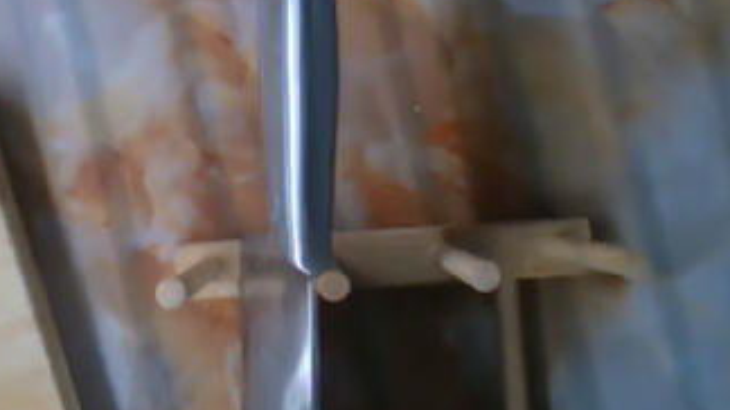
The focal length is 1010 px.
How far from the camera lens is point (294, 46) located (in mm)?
299

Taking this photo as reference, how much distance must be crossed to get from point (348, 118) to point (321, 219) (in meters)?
0.10

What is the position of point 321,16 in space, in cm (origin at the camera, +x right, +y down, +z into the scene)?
(-1.3, -5.6, 29.9)

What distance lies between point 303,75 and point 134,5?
0.12m

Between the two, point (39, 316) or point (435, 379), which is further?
point (435, 379)

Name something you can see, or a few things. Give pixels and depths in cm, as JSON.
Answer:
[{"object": "knife", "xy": [296, 154], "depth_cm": 30.1}]

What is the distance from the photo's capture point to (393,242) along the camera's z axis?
0.39 meters

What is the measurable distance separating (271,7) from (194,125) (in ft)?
0.31

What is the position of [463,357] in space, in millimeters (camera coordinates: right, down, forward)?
(38, 59, 398)

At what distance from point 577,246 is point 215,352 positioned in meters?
0.14

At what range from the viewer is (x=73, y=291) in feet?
1.28

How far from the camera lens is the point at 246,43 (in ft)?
1.29

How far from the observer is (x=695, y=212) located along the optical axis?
1.322 ft

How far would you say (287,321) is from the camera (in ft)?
1.03

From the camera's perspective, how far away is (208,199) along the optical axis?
15.45 inches

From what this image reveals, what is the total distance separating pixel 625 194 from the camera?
15.80 inches

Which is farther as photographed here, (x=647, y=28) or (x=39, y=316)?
(x=647, y=28)
